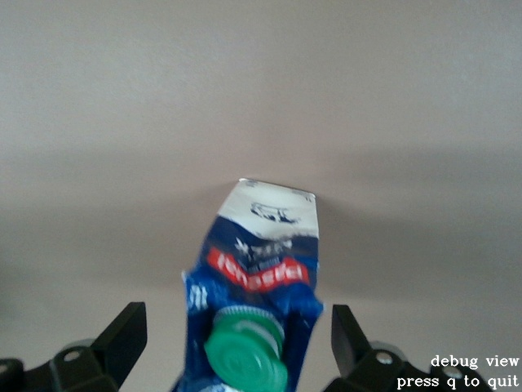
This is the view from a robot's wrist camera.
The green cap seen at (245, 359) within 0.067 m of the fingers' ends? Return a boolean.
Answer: true
